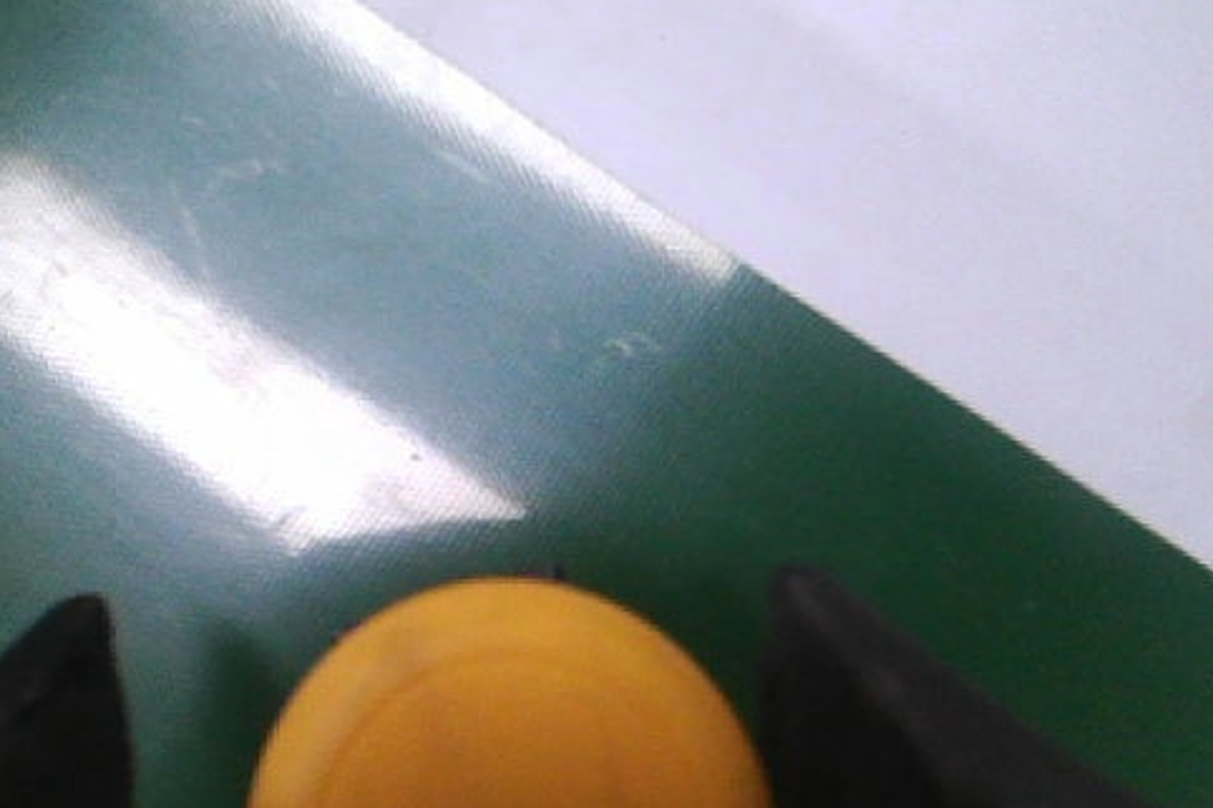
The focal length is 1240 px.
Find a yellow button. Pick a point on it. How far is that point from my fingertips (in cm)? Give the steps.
Where the fingertips would meet: pixel (462, 681), depth ≈ 11.7 cm
Yellow button: pixel (507, 784), depth ≈ 10.4 cm
Ahead = object depth − fingertip depth = 10.4 − 11.7 = -1.3 cm
Right of the fingertips ≈ 0.3 cm
Down from the fingertips ≈ 0.5 cm
Distance = √(ahead² + right² + down²) = √((-1.3)² + 0.3² + 0.5²) = 1.4 cm
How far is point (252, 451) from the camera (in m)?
0.17
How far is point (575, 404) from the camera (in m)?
0.17
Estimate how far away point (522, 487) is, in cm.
16.3
